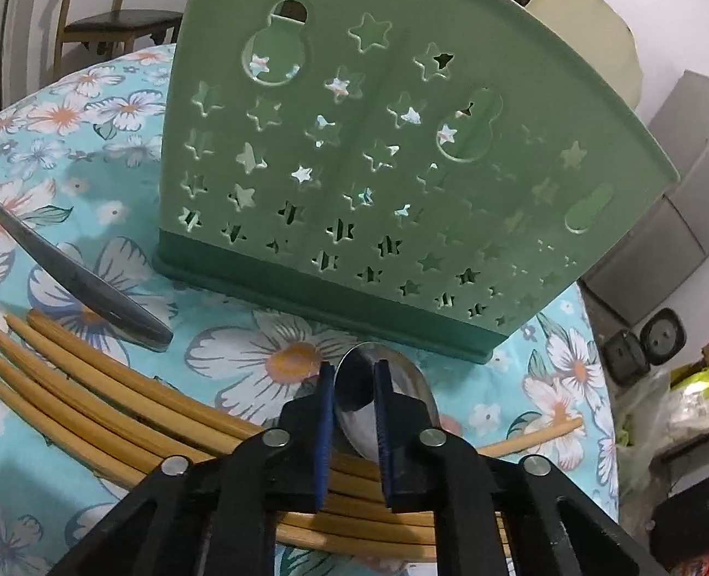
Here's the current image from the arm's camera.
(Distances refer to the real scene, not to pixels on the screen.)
[request] distance from pixel x=206, y=274 to pixel x=210, y=237? Tell me briefly.
[reply] distance from pixel x=206, y=274 to pixel x=210, y=237 is roughly 17 mm
[request] Depth of pixel x=594, y=165 from the viewer? Use a full sentence.
[reply] In this image, the depth of pixel x=594, y=165 is roughly 86 mm.
[request] Distance of pixel x=224, y=138 relative to pixel x=546, y=171? Use a full sentence.
[reply] The vector from pixel x=546, y=171 to pixel x=224, y=138 has a length of 100 mm.
[request] Hey, which is nearer the camera, pixel x=546, y=171 or pixel x=386, y=280? Use a full sentence.
[reply] For pixel x=546, y=171 versus pixel x=386, y=280, closer to the camera is pixel x=546, y=171.
[request] I want to know how far pixel x=210, y=237 is from the camera. Use a full sentence.
[reply] Seen from the camera, pixel x=210, y=237 lies at a depth of 116 mm.
[request] Estimate the distance that separates pixel x=386, y=280 and pixel x=402, y=350. Tell me briefly.
[reply] distance from pixel x=386, y=280 to pixel x=402, y=350 is roughly 36 mm
